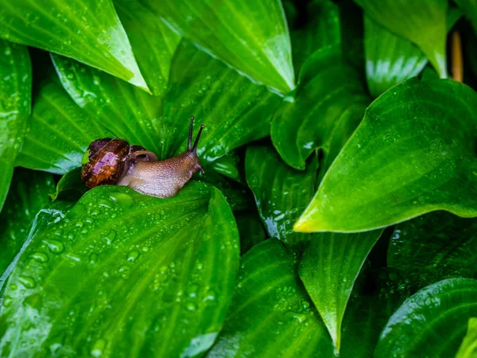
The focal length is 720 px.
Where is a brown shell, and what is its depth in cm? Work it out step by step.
Location: (106, 161)
Opposite edges: (86, 185), (123, 140)
Size in pixels = √((123 − 86)² + (185 − 140)²) = 58 px
True size ≈ 1.9 cm
Depth = focal length × true size / size in pixels = 720 × 1.9 / 58 = 23.6 cm
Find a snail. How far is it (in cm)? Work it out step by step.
Location: (138, 167)
Opposite edges: (83, 164), (202, 169)
Size in pixels = √((202 − 83)² + (169 − 164)²) = 119 px
True size ≈ 3.9 cm
Depth = focal length × true size / size in pixels = 720 × 3.9 / 119 = 23.6 cm
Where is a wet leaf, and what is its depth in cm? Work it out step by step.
Location: (319, 110)
Opposite edges: (292, 165), (344, 62)
Size in pixels = √((344 − 292)² + (165 − 62)²) = 115 px
True size ≈ 4.1 cm
Depth = focal length × true size / size in pixels = 720 × 4.1 / 115 = 25.7 cm
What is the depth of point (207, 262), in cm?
19.8
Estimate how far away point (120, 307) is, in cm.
19.3
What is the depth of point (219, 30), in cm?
25.7
